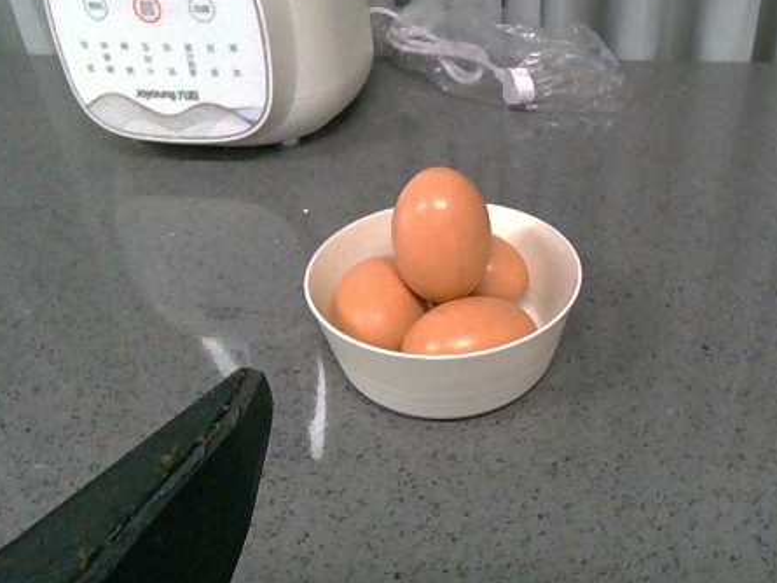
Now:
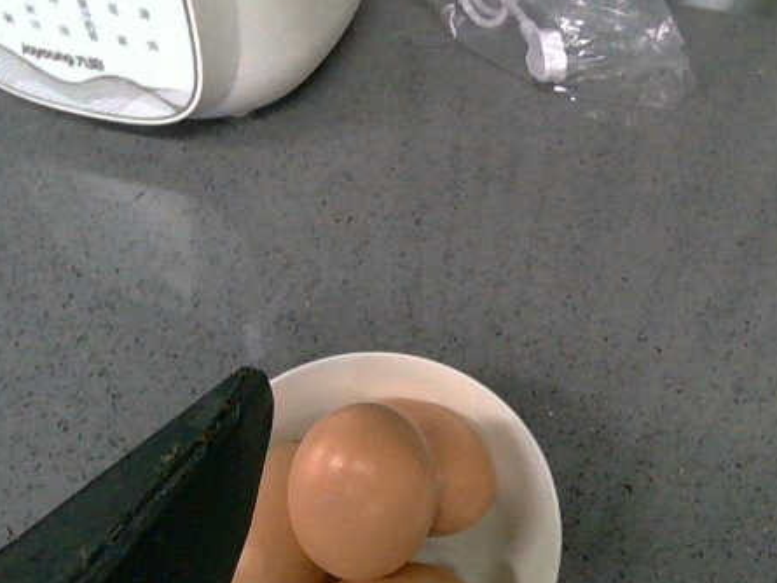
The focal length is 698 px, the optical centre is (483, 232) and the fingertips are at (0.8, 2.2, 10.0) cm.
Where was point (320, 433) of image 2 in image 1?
[408, 194]
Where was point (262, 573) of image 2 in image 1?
[378, 303]
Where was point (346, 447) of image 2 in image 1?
[430, 194]
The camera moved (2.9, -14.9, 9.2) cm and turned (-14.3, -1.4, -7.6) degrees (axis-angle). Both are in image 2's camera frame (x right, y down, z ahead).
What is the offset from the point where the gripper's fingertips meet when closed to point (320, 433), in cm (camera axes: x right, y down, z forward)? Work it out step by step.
In image 1: (408, 194)
Lens distortion: small
With the camera's turn undone = (408, 194) rotated by (14.3, 1.4, 7.6) degrees = (440, 5)
Shift in y = 5 − 433 = -428 px
Pixels from centre = 5 − 232 = -227 px
Depth = (focal length × move down − pixels from centre × move ahead) / shift = (698 × (-14.9) − (-227) × 9.2) / (-428) = (-10400.2 − (-2088.4)) / (-428) = -8311.8 / (-428) = 19.4 cm
Right of the camera = (x − centre x) × depth / focal length = (320 − 483) × 19.4 / 698 = -4.5 cm
Down from the camera = (y − centre y) × depth / focal length = (433 − 232) × 19.4 / 698 = 5.6 cm
Offset = (right, down, depth) − fingertips = (-4.5, 5.6, 19.4) − (0.8, 2.2, 10.0) = (-5.3, 3.4, 9.4) cm
Is that point where the fingertips would close? no
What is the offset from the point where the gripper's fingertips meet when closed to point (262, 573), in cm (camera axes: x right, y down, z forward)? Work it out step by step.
In image 1: (378, 303)
Lens distortion: small
With the camera's turn undone = (378, 303) rotated by (14.3, 1.4, 7.6) degrees = (398, 115)
Shift in y = 115 − 573 = -458 px
Pixels from centre = 115 − 232 = -117 px
Depth = (focal length × move down − pixels from centre × move ahead) / shift = (698 × (-14.9) − (-117) × 9.2) / (-458) = (-10400.2 − (-1076.4)) / (-458) = -9323.8 / (-458) = 20.4 cm
Right of the camera = (x − centre x) × depth / focal length = (262 − 483) × 20.4 / 698 = -6.5 cm
Down from the camera = (y − centre y) × depth / focal length = (573 − 232) × 20.4 / 698 = 10.0 cm
Offset = (right, down, depth) − fingertips = (-6.5, 10.0, 20.4) − (0.8, 2.2, 10.0) = (-7.3, 7.8, 10.4) cm
Is that point where the fingertips would close? no
